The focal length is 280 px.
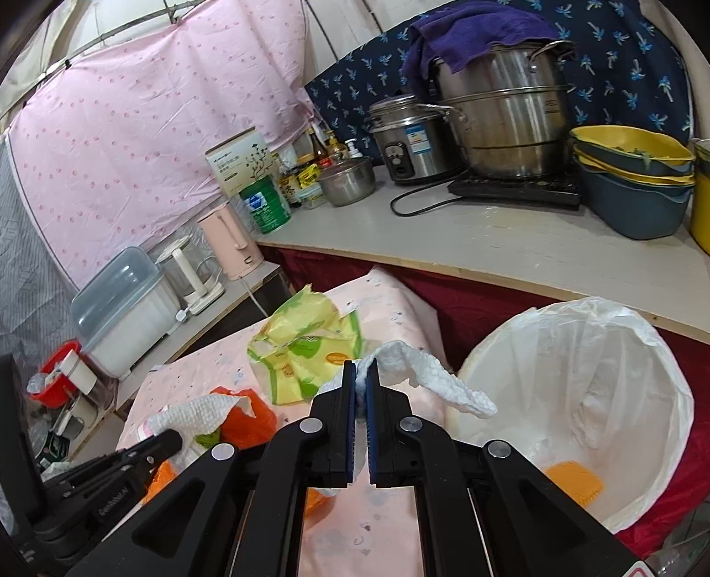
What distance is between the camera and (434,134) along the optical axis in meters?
0.644

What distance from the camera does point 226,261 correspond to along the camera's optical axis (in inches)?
34.43

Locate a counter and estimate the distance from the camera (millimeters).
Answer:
(518,239), 379 millimeters

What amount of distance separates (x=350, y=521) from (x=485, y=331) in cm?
49.5

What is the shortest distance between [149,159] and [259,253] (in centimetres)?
58.5

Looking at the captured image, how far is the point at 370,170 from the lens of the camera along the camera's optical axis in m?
0.822

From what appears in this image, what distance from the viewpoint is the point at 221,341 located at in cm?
55.5

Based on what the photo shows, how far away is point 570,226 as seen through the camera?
35.0 centimetres

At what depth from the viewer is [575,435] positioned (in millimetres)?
296

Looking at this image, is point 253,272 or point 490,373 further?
point 253,272

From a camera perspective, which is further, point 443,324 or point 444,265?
point 443,324

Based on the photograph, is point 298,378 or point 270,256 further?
point 270,256

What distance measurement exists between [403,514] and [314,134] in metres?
1.254

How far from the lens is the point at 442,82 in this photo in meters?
0.410

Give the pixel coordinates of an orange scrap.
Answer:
(572, 482)

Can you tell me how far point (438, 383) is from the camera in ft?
0.417

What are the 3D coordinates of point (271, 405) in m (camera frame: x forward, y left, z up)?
(0.351, 0.114, -0.158)

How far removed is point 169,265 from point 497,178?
3.139ft

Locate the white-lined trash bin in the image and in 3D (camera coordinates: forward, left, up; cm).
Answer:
(586, 358), at (25.3, -28.5, -8.3)

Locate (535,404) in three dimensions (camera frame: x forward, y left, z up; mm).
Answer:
(337, -273, -172)
